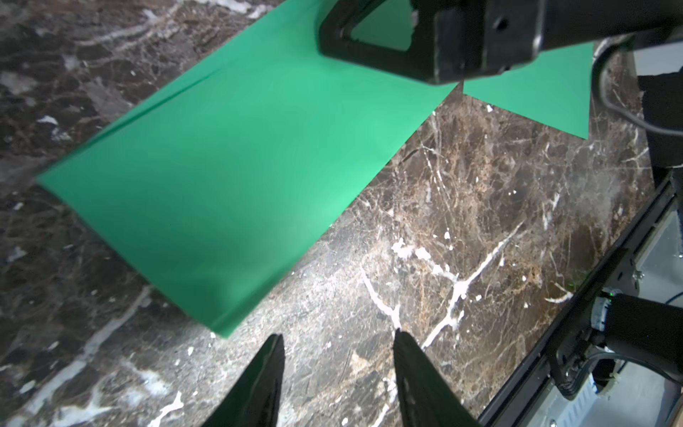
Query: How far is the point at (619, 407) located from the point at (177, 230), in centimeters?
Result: 54.7 cm
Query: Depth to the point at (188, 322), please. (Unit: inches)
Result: 4.9 in
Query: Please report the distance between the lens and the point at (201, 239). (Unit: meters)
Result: 0.126 m
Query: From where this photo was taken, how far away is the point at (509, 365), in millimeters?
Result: 240 mm
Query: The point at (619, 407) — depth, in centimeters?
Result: 31.4 cm
